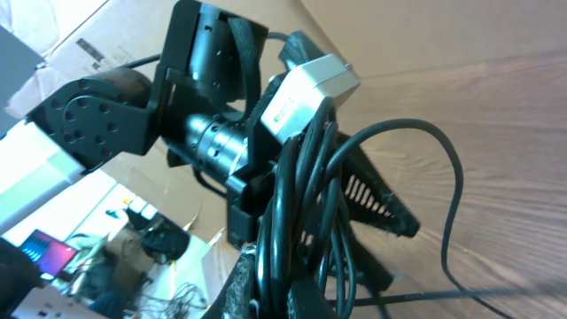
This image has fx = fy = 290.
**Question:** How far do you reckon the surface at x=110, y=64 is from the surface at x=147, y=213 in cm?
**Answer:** It's about 72.0 centimetres.

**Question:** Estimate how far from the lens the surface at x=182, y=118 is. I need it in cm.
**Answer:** 22.6 centimetres, roughly.

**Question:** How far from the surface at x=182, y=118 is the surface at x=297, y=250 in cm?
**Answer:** Around 17.5 centimetres, point to point.

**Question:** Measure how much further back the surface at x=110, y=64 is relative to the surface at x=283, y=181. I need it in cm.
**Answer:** The surface at x=110, y=64 is farther by 70.8 centimetres.

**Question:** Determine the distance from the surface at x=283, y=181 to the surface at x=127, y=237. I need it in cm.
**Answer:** Approximately 379.1 centimetres.

